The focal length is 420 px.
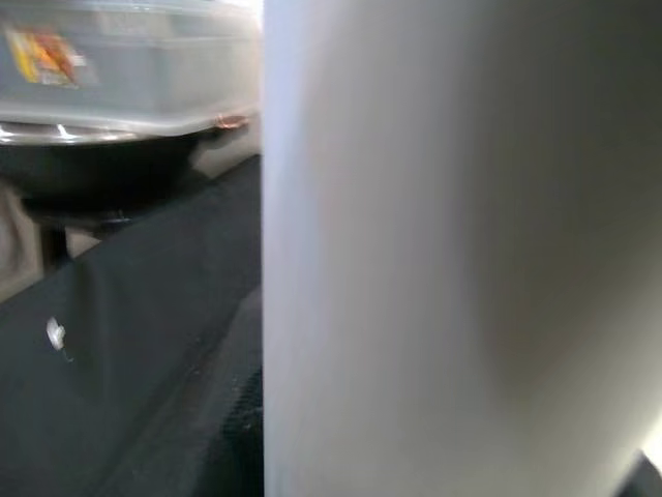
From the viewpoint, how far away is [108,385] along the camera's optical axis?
0.862 feet

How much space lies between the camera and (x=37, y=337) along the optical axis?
0.295m

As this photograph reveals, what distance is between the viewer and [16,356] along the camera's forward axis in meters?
0.280

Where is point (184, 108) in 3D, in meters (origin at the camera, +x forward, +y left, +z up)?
(0.551, 0.201, 0.184)

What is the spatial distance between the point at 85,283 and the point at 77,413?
141mm

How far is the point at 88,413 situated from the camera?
9.64 inches

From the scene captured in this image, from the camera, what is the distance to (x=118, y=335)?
11.82 inches

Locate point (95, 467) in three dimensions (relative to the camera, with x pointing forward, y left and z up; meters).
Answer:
(0.218, 0.126, -0.115)

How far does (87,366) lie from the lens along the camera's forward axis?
27.5 cm

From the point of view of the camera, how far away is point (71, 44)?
0.498 m

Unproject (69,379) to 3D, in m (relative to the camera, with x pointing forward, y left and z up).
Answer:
(0.266, 0.171, -0.084)

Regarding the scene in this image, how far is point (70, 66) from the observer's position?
0.520m

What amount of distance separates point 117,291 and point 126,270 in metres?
0.032

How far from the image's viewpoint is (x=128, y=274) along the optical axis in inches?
14.39
